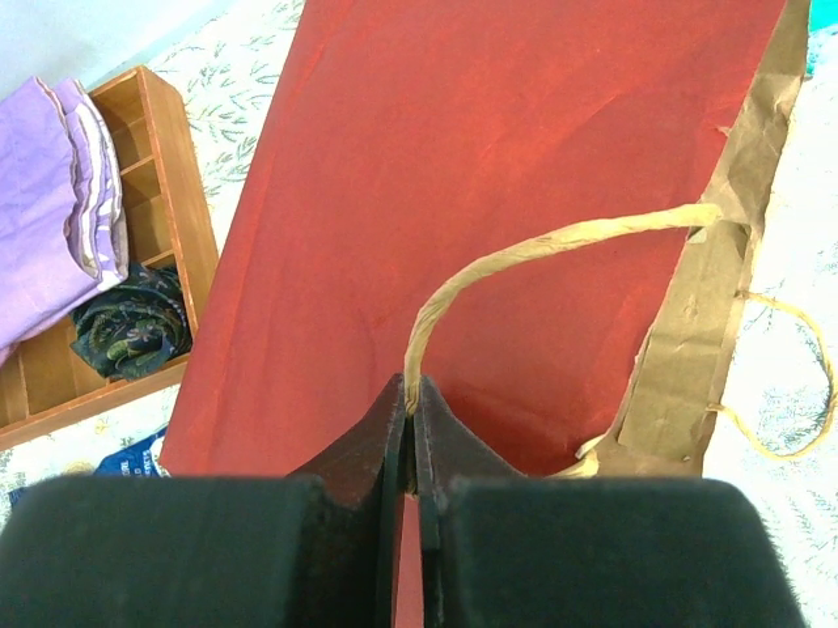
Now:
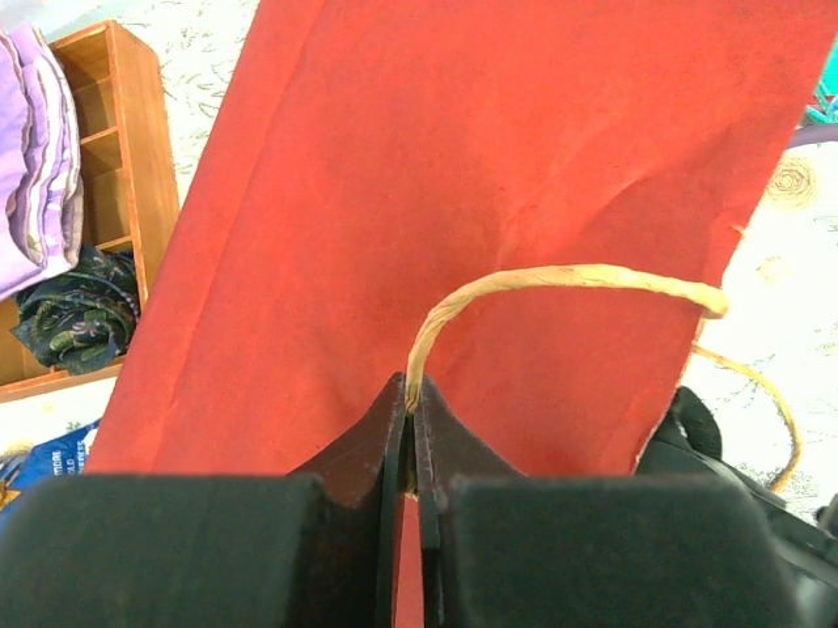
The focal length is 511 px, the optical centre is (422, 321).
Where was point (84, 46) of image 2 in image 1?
[117, 92]
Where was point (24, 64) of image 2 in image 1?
[67, 112]
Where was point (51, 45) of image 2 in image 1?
[90, 93]
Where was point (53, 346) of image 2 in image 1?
[109, 355]
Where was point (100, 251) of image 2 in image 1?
[145, 267]
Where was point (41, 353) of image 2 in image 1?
[99, 363]
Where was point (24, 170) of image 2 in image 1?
[74, 200]
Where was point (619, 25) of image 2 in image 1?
out of view
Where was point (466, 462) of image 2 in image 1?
on the gripper
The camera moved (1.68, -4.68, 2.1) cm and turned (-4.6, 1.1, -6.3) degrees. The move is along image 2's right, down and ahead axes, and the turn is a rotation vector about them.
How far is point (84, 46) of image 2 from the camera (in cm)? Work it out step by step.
Same point in image 1: (117, 92)
Lens distortion: small
With the camera's turn undone = (117, 92) rotated by (4.6, -1.1, 6.3) degrees = (121, 3)
Shift in y = 3 - 46 = -43 px
Pixels from centre = 3 - 321 = -318 px
Depth = (focal length * move down - pixels from centre * move ahead) / shift = (511 * (-4.68) - (-318) * 2.1) / (-43) = (-2391.48 - (-667.8)) / (-43) = -1723.68 / (-43) = 40.1 cm
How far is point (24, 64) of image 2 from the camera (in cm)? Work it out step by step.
Same point in image 1: (67, 112)
Lens distortion: small
With the camera's turn undone = (67, 112) rotated by (4.6, -1.1, 6.3) degrees = (66, 18)
Shift in y = 18 - 64 = -46 px
Pixels from centre = 18 - 321 = -303 px
Depth = (focal length * move down - pixels from centre * move ahead) / shift = (511 * (-4.68) - (-303) * 2.1) / (-46) = (-2391.48 - (-636.3)) / (-46) = -1755.18 / (-46) = 38.2 cm
